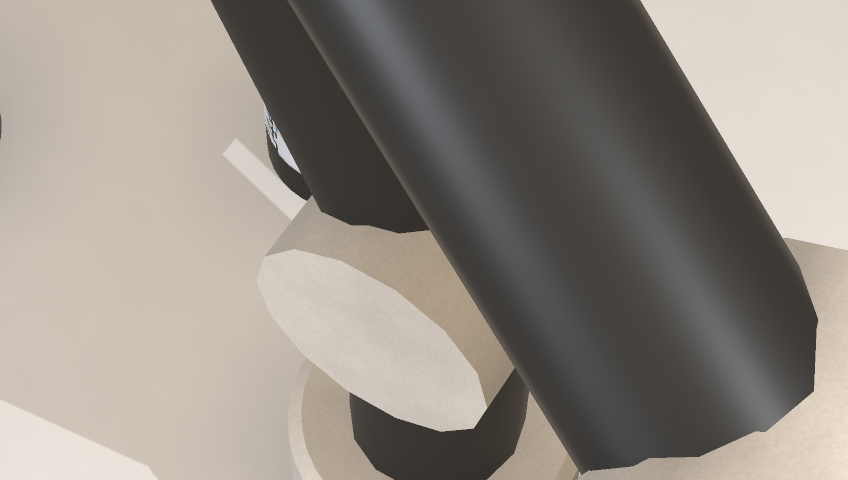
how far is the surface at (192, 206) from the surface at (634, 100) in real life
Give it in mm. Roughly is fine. 366 mm
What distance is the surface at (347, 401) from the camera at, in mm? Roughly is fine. 618 mm
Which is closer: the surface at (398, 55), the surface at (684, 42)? the surface at (398, 55)
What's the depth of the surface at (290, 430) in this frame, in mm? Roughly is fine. 617 mm
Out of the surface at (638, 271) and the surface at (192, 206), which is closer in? the surface at (638, 271)
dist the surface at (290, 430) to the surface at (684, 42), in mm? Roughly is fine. 210 mm
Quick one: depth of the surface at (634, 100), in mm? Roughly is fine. 344 mm
